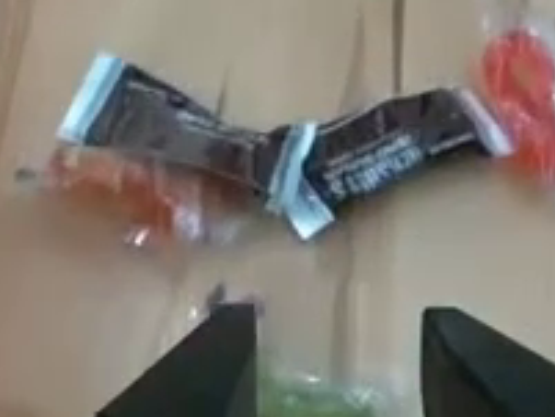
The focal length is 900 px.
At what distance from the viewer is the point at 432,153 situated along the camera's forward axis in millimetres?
262

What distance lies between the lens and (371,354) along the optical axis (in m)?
0.253

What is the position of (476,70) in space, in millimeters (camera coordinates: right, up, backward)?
(64, 45, -290)

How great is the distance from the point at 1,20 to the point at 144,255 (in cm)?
8.9

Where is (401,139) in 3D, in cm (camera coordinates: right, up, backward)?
(3.6, 2.0, -26.2)

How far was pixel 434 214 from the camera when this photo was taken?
0.271 metres

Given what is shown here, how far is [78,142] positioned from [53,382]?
0.070 meters

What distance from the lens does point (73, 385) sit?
0.789 ft

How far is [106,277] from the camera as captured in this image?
25.2 centimetres

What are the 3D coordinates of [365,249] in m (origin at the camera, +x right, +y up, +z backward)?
(0.026, -0.012, -0.264)

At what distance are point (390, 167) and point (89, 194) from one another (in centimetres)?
8.7

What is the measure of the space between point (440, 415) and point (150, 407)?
0.116 ft

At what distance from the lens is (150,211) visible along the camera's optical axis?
252mm

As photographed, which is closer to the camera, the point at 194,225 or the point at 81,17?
the point at 194,225

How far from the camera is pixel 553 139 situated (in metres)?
0.273

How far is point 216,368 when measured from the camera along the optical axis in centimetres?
8.6

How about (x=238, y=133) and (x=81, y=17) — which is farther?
(x=81, y=17)

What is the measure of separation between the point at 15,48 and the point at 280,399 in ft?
0.437

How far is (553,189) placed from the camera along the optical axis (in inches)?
10.92

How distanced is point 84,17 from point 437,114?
114mm
